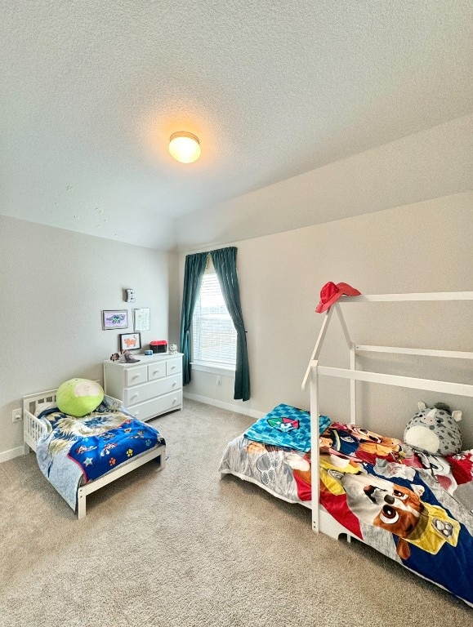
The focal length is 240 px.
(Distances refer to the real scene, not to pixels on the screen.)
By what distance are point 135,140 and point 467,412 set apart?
350 centimetres

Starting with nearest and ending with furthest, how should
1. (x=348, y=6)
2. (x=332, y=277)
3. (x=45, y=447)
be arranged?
(x=348, y=6) → (x=45, y=447) → (x=332, y=277)

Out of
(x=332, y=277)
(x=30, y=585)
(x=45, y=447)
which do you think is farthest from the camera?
(x=332, y=277)

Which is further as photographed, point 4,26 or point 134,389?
point 134,389

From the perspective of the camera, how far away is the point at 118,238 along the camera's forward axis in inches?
126

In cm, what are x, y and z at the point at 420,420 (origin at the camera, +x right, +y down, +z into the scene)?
(155, 90, 200)

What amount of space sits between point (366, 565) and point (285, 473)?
1.97 ft

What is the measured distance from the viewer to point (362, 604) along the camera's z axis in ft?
3.76

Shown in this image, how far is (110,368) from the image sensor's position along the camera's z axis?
299cm

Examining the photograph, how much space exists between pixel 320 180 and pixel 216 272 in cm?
176

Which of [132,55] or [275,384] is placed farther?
[275,384]

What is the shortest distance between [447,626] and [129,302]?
12.2ft

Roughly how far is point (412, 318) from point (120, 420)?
9.82 feet

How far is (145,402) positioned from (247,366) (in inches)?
54.1

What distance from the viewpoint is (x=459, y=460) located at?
69.2 inches

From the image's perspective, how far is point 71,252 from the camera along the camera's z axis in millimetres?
2809

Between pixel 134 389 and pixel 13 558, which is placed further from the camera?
pixel 134 389

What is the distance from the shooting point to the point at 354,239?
248 cm

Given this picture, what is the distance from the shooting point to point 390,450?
192 cm

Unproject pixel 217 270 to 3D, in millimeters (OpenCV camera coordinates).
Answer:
(-271, -619, 3428)

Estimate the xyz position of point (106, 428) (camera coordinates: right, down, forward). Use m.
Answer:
(-1.23, 1.08, 2.24)

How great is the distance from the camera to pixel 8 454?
7.70ft

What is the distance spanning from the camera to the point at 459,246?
6.63ft
